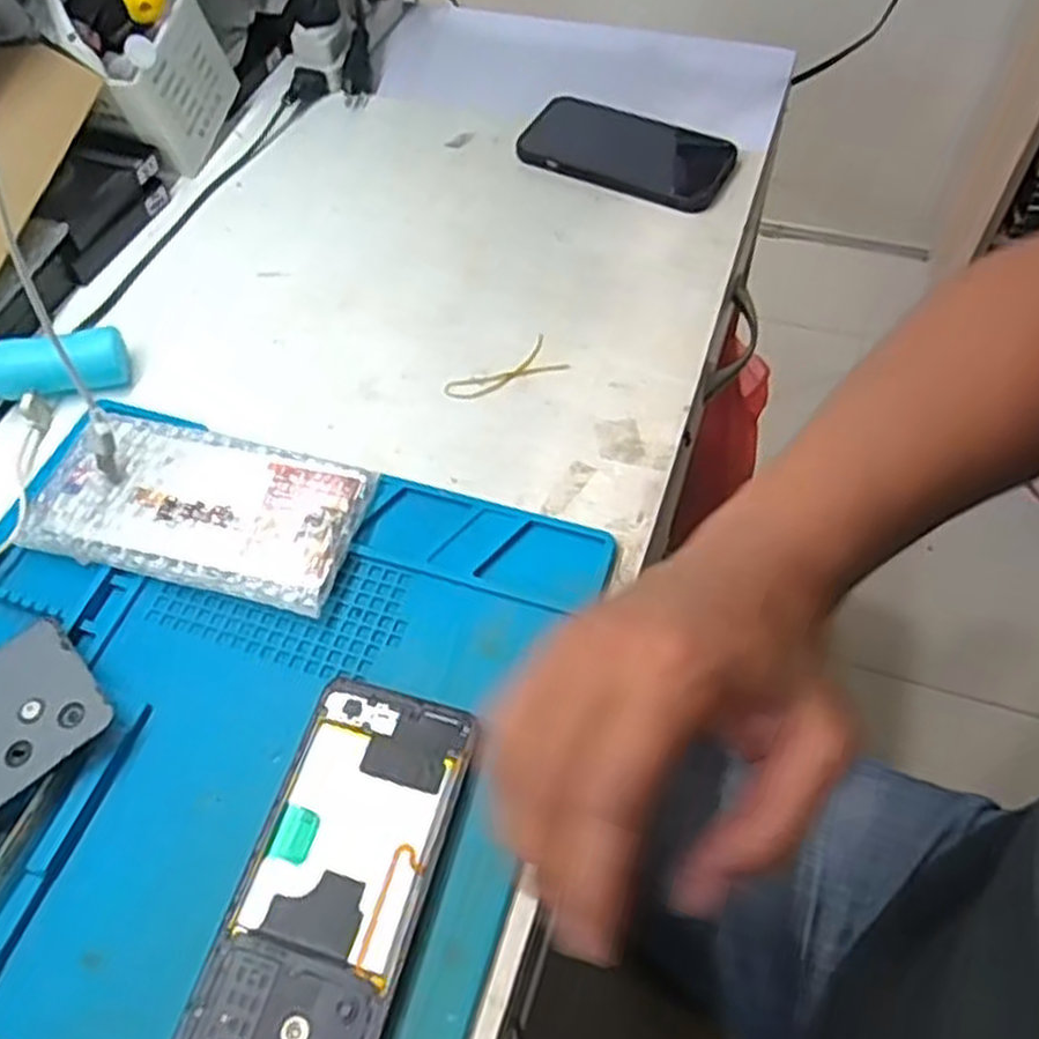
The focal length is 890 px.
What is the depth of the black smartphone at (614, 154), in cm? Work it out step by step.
Opposite edges: (528, 124), (727, 183)
Actual size parallel to the image plane ≈ 15.0 cm
Size in the image = √((727 − 528)² + (183 − 124)²) = 208 px
Depth = focal length × actual size ÷ size in the image = 890 × 15.0 ÷ 208 = 64.2 cm
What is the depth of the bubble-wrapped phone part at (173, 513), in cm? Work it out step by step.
Opposite edges: (48, 475), (349, 549)
Actual size parallel to the image plane ≈ 16.4 cm
Size in the image = √((349 − 48)² + (549 − 475)²) = 310 px
Depth = focal length × actual size ÷ size in the image = 890 × 16.4 ÷ 310 = 47.1 cm
